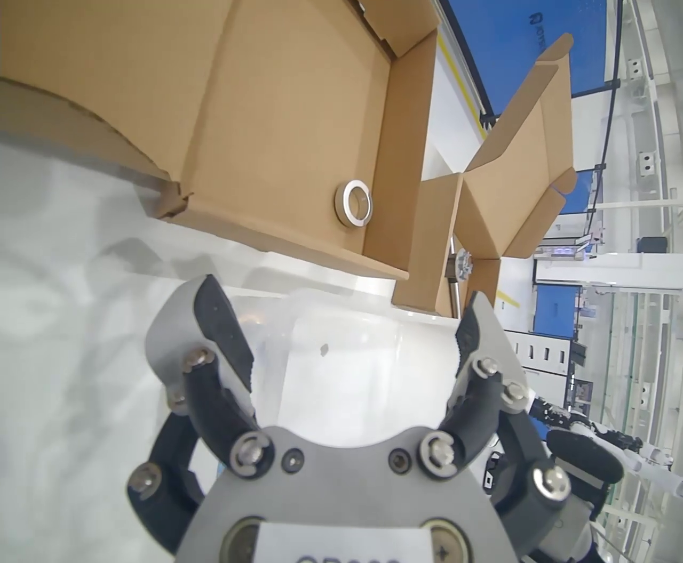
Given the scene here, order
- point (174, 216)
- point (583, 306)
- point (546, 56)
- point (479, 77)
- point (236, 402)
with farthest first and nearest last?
point (583, 306), point (479, 77), point (546, 56), point (174, 216), point (236, 402)

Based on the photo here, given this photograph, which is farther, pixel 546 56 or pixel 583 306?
pixel 583 306

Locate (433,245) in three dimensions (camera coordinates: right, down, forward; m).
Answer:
(0.122, -0.051, 0.356)

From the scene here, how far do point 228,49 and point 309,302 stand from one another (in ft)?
0.717

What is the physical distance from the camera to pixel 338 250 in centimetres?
18.8

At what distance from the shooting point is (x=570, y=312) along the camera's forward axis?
4.501 metres

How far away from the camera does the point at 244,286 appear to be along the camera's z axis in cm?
20.7

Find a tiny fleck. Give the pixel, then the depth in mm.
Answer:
[324,348], 282 mm

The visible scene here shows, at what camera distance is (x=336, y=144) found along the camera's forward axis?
273 mm

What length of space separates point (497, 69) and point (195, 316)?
299.5 centimetres

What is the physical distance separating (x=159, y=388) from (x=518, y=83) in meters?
3.131

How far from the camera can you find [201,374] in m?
0.076

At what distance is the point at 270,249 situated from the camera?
0.677 ft

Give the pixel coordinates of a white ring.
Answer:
(354, 204)

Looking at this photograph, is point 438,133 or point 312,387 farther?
point 438,133

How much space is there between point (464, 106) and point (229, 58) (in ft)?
8.848

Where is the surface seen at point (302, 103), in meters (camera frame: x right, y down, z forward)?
(-0.041, -0.170, 0.237)

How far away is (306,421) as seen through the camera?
0.270 m

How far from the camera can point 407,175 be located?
0.951 feet
